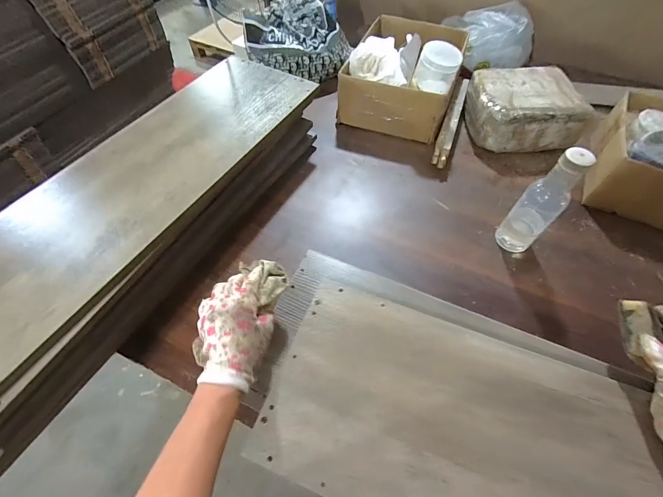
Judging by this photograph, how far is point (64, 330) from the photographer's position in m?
0.395

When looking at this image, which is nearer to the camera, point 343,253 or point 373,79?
point 343,253

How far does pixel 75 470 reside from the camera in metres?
1.087

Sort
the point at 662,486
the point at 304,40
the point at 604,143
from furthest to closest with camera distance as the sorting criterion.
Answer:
the point at 304,40
the point at 604,143
the point at 662,486

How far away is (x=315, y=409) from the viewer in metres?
0.373

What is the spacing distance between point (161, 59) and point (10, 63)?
0.461m

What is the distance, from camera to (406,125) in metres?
0.719

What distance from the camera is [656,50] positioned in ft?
2.355

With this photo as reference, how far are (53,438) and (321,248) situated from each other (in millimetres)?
1239

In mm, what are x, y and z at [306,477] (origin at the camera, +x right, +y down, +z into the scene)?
(-27, 250, 340)

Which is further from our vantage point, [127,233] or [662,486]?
[127,233]

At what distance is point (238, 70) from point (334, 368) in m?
0.635

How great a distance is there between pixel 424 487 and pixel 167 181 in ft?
1.796

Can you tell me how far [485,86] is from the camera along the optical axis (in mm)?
703

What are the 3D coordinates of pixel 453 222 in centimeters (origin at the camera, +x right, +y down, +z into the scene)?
(24.5, -5.1, 62.2)

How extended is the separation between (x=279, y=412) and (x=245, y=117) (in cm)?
50.5

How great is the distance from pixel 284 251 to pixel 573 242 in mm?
548

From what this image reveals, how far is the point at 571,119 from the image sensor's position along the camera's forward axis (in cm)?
64.9

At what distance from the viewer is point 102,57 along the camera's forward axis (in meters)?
1.053

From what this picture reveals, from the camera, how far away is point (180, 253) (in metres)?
0.515

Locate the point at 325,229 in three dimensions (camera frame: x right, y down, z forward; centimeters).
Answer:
(-1.2, -3.8, 61.5)

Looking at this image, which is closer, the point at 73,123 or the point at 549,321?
the point at 549,321

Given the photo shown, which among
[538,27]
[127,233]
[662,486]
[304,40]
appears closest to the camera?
[662,486]
